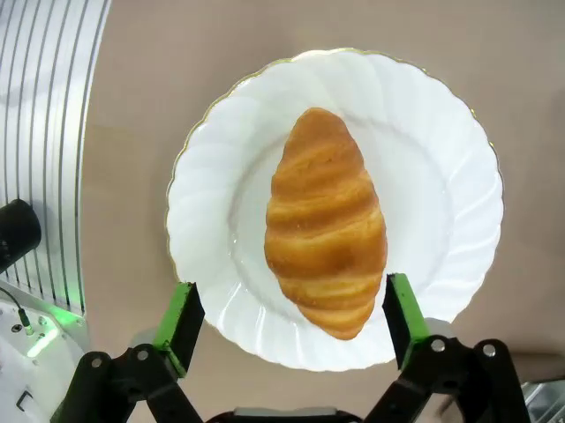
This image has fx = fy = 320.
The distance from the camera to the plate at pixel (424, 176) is 0.180 m.
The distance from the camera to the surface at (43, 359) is 0.372 m.
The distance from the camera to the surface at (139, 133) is 0.183 m.
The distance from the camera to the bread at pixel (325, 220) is 0.154 m.
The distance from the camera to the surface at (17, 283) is 0.395 m.
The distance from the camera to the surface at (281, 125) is 0.171 m.
